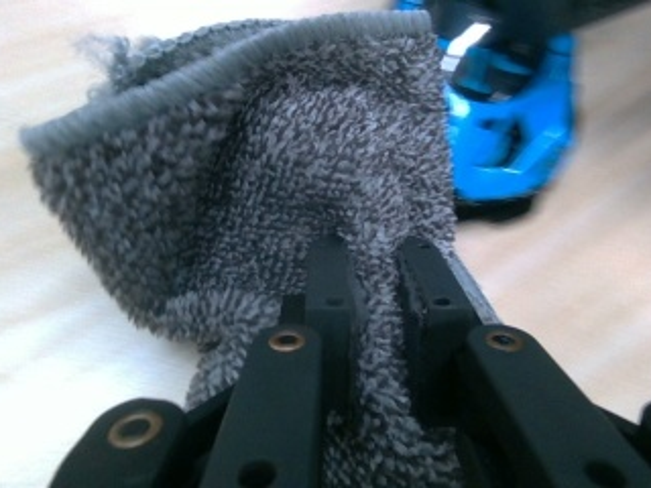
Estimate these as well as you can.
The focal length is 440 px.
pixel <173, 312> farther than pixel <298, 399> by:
4 centimeters
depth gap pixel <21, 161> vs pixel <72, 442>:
2 centimeters
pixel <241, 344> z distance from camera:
9 centimeters
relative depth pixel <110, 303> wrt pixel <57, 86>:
-2 centimeters
